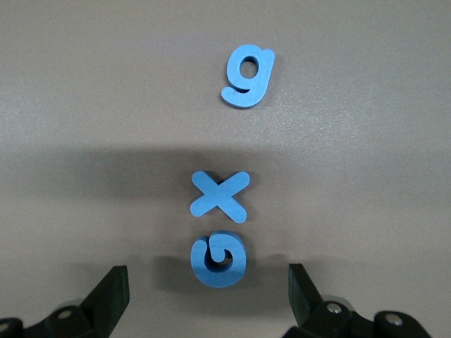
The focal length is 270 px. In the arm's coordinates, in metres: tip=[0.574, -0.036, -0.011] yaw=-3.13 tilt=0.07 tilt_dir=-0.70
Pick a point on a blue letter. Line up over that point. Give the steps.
Blue letter: at (248, 91)
Where the gripper would land: (209, 269)
Error right in the picture ~ 0.024 m
Error up in the picture ~ 0.102 m
Picture right, in the arm's axes = (cos(yaw), sin(yaw)) = (cos(-3.13), sin(-3.13)) = (-1.000, -0.012)
Picture up, in the arm's axes = (-sin(yaw), cos(yaw)) = (0.012, -1.000)
Move = error right * picture right + error up * picture up = 0.024 * (-1.000, -0.012) + 0.102 * (0.012, -1.000) = (-0.023, -0.102) m
Goal = tip + move = (0.574, -0.036) + (-0.023, -0.102) = (0.551, -0.138) m
Length of the move = sqrt((-0.023)**2 + (-0.102)**2) = 0.105 m
Lined up to begin with (within 0.02 m)? 0.105 >= 0.02, so no
